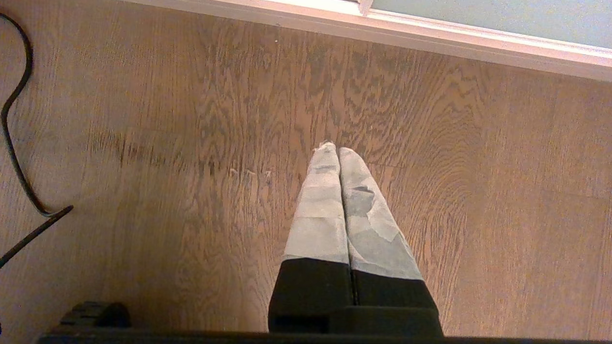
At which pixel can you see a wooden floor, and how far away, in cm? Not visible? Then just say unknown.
(189, 143), 55.9 centimetres

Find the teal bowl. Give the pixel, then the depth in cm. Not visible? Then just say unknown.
unknown

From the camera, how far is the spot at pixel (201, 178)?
Approximately 56.1 centimetres.

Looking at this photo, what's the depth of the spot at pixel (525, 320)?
Approximately 59.0 centimetres.

